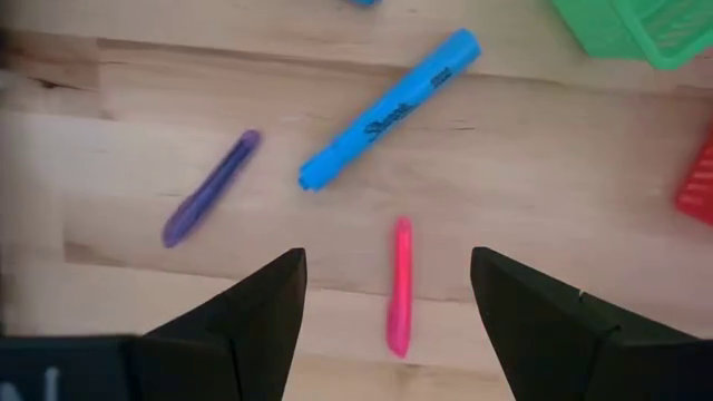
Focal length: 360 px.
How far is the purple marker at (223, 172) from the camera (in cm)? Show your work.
True size ≈ 9.5 cm
Opposite edges: (163, 245), (258, 131)
Size in the image = √((258 - 163)² + (245 - 131)²) = 148 px
Distance from the camera = focal length × true size / size in the image = 360 × 9.5 / 148 = 23.1 cm
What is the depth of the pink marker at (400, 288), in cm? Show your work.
True size ≈ 9.2 cm
Opposite edges: (396, 355), (406, 217)
Size in the image = √((406 - 396)² + (355 - 217)²) = 138 px
Distance from the camera = focal length × true size / size in the image = 360 × 9.2 / 138 = 24.0 cm
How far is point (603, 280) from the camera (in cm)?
22.5
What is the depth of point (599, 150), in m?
0.210
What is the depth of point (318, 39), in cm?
20.3
